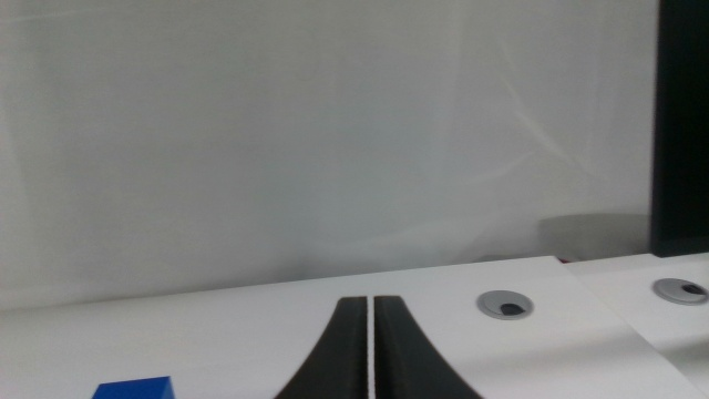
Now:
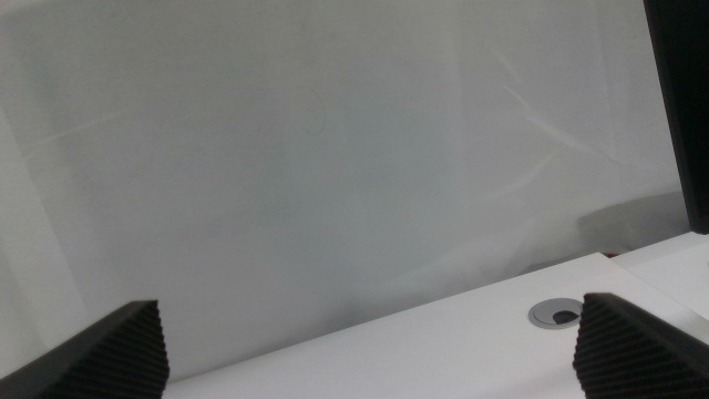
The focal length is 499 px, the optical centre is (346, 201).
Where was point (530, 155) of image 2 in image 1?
[511, 148]
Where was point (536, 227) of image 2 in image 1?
[500, 220]
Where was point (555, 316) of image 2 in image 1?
[502, 307]
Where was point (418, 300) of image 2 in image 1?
[372, 268]
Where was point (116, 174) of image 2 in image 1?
[86, 73]
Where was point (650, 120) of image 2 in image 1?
[631, 139]
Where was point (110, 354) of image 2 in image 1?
on the gripper
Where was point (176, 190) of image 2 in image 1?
[148, 104]
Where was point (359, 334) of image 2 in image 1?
[308, 289]
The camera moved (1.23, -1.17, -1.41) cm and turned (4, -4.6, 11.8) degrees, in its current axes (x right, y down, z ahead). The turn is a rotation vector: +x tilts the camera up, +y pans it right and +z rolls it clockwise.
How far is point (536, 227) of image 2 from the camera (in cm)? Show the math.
In image 1: (500, 220)
Lens distortion: small
With the camera's turn undone = (500, 220) rotated by (-4, 4.6, -11.8) degrees = (550, 219)
Disparity in x = 550 - 536 = 14 px
Pixels from centre = 550 - 346 = 204 px
Depth = (focal length * move right - pixels from centre * move ahead) / disparity = (499 * 1.23 - 204 * (-1.41)) / 14 = (613.77 - (-287.64)) / 14 = 901.41 / 14 = 64.4 cm
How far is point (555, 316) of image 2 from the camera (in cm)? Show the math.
In image 1: (502, 307)
Lens distortion: small
With the camera's turn undone = (502, 307) rotated by (-4, 4.6, -11.8) degrees = (573, 307)
Disparity in x = 573 - 555 = 18 px
Pixels from centre = 573 - 346 = 227 px
Depth = (focal length * move right - pixels from centre * move ahead) / disparity = (499 * 1.23 - 227 * (-1.41)) / 18 = (613.77 - (-320.07)) / 18 = 933.84 / 18 = 51.9 cm
